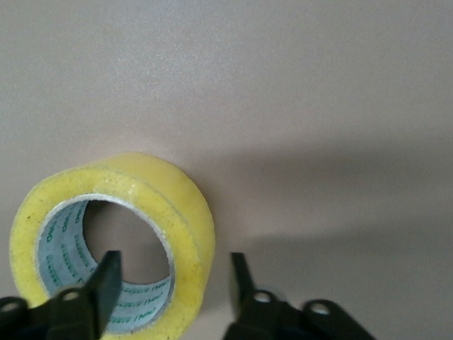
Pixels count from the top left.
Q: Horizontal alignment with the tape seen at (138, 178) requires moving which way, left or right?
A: left
